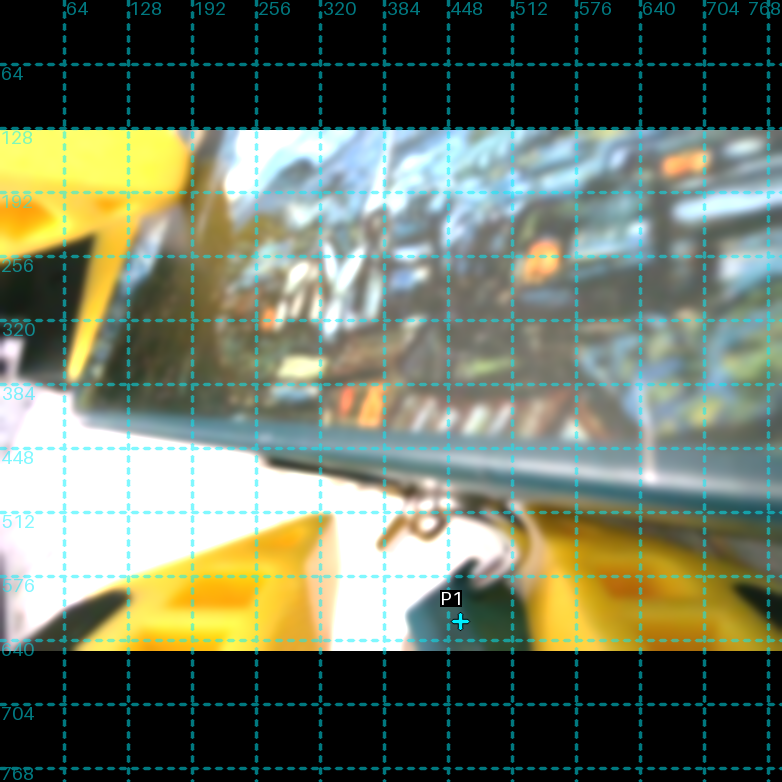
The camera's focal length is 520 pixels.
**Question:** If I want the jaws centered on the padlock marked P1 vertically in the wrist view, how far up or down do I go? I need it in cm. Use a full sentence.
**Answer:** In the gripper frame, the padlock marked P1's up/down displacement from the approach line is 1.6 cm down.

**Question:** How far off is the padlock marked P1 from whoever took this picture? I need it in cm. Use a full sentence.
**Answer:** The picture puts the padlock marked P1 at a depth of 9.5 cm.

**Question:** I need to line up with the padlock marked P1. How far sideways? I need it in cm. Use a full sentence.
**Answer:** With respect to the gripper tips, the lateral displacement of the padlock marked P1 is 0.6 cm to the right.

